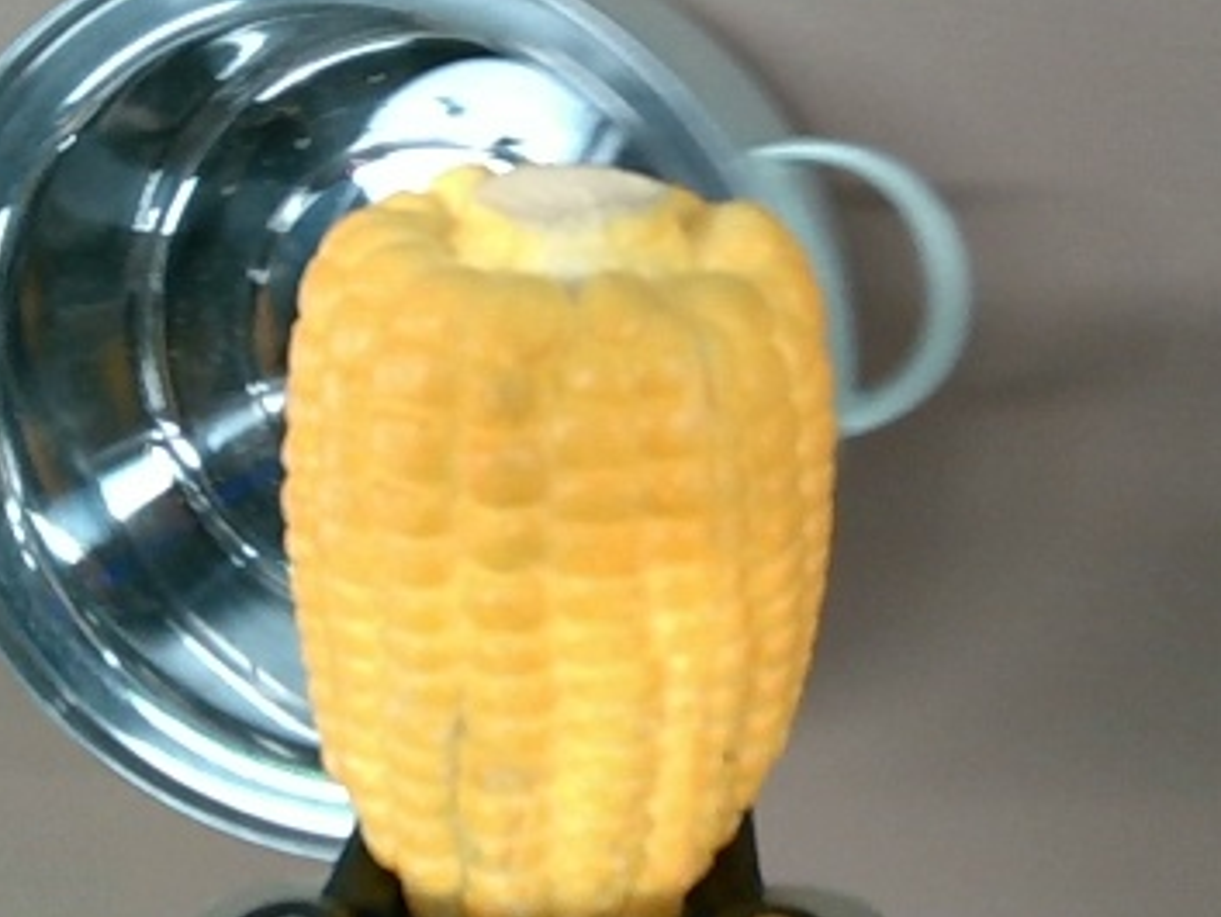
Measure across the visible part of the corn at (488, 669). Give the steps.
Real span ≈ 4.7 cm
Edge pixels: (309, 669), (804, 669)
Apparent span = 804 − 309 = 495 px
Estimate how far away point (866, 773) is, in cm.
46.8
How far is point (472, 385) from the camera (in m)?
0.11
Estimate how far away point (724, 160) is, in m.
0.30
